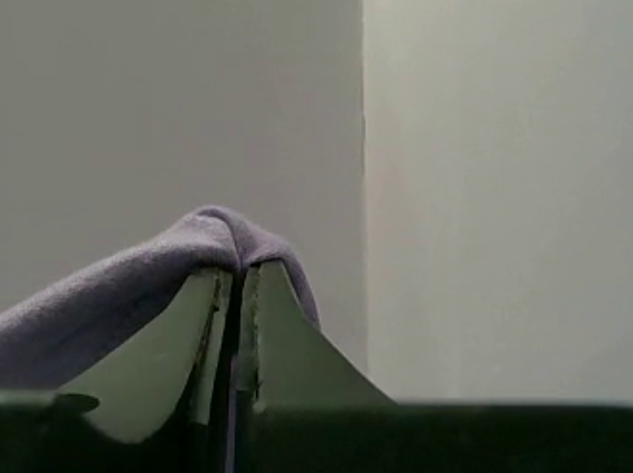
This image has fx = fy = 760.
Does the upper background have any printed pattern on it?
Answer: No, it is plain, with just a vertical line where a darker grey area meets a lighter one.
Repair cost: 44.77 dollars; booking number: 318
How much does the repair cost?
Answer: 44.77 dollars
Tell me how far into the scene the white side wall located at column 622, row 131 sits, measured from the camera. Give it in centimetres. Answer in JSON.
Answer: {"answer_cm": 47.7}
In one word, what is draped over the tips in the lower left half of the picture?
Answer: Cloth
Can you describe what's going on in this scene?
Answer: Two pale green, pointed gripper fingers are close together, with a soft greyish-purple cloth draped over their tips and hanging down to the left. Behind them are plain, pale grey surfaces meeting at a vertical line, and a dark green band runs along the bottom.
